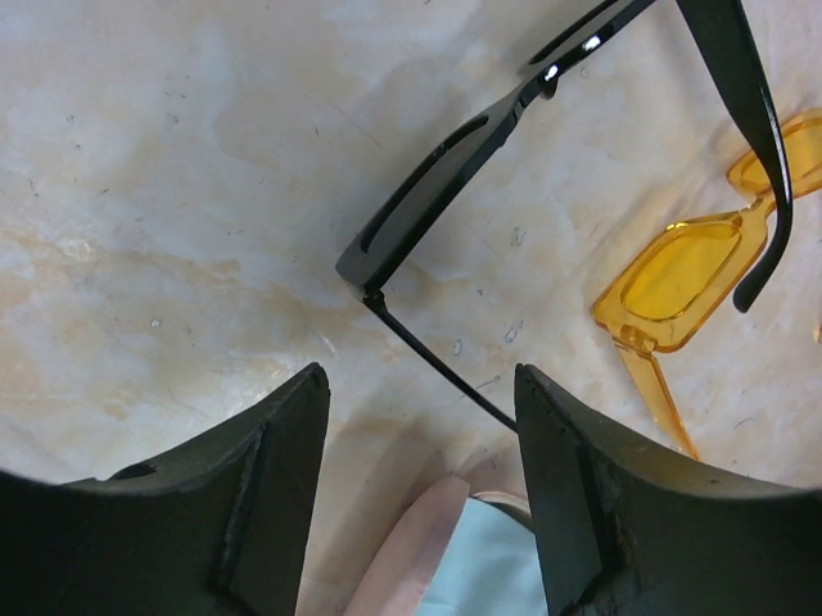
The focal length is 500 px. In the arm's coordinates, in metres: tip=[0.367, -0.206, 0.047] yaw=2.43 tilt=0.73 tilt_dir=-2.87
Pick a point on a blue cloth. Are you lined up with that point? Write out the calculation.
Blue cloth: at (489, 576)
Going straight down, the gripper lands at: (381, 340)
Error right in the image ≈ 0.031 m
Error up in the image ≈ -0.094 m
Image right, in the arm's axes = (cos(yaw), sin(yaw)) = (cos(2.43), sin(2.43)) = (-0.757, 0.653)
Image up, in the arm's axes = (-sin(yaw), cos(yaw)) = (-0.653, -0.757)
Move = error right × image right + error up × image up = 0.031 × (-0.757, 0.653) + (-0.094) × (-0.653, -0.757) = (0.038, 0.091) m
Goal = tip + move = (0.367, -0.206) + (0.038, 0.091) = (0.405, -0.115) m
Distance to move = √(0.038² + 0.091²) = 0.099 m
Lined up (within 0.02 m)? 0.099 ≥ 0.02, so no
